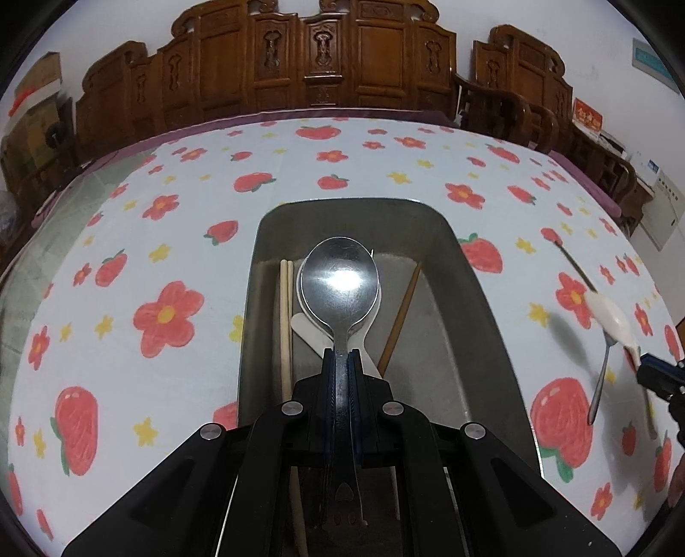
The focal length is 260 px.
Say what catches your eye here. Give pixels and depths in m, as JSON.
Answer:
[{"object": "metal tray", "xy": [480, 326], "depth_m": 0.129}, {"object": "steel spoon", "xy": [339, 283], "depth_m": 0.142}, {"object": "tin", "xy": [480, 300], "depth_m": 0.128}, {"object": "white spoon", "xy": [313, 330], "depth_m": 0.154}]

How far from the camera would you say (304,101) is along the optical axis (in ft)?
2.961

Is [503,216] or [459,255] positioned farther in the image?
[503,216]

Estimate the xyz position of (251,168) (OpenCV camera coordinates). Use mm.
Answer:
(-122, -167, 315)

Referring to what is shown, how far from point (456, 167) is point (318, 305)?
334 millimetres

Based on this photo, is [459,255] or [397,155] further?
[397,155]

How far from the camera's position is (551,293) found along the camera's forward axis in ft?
0.646

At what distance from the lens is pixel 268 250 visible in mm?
164

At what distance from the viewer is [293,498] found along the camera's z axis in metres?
0.103

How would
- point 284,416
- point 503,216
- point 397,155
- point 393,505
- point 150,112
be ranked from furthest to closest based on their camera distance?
point 150,112, point 397,155, point 503,216, point 393,505, point 284,416

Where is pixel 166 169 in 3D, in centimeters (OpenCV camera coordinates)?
(-30.1, -20.9, 34.1)

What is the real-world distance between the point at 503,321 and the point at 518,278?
0.059m

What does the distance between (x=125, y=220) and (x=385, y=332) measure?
1.161 ft

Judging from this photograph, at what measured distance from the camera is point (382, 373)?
0.153m

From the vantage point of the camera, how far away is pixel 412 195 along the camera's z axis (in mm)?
278

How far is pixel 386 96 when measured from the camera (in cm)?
89.7

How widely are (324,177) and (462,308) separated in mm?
227

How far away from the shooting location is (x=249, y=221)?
0.242 m
